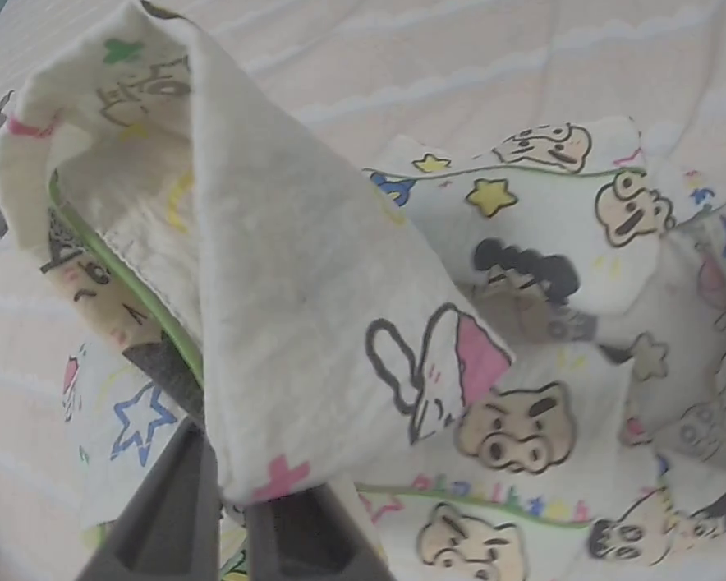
Between the spot at (6, 36) and the spot at (486, 0), the one that comes first in depth is the spot at (486, 0).
Measured from the camera, the spot at (319, 71) is 12.3 in away.
The camera is separated from the spot at (466, 535) by 7.4 in.
The Euclidean distance from the spot at (6, 36) to the spot at (396, 544) measures 50.5 in.
The distance from the camera to the spot at (320, 55) is 12.4 in.
